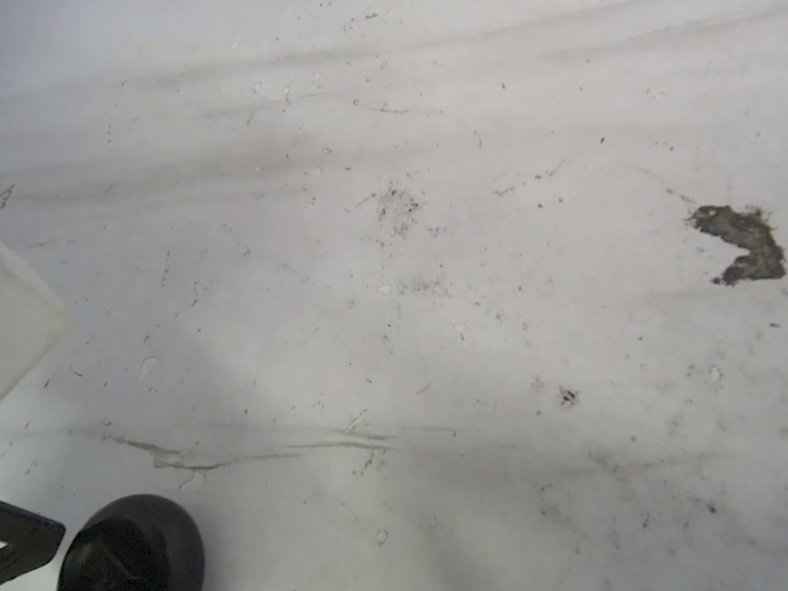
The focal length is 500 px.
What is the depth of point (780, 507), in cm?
13.6
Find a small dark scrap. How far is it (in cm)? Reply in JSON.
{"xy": [766, 255], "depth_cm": 15.9}
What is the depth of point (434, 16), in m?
0.24
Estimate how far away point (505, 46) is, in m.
0.22
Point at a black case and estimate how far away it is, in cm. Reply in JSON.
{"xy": [128, 583], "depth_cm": 15.8}
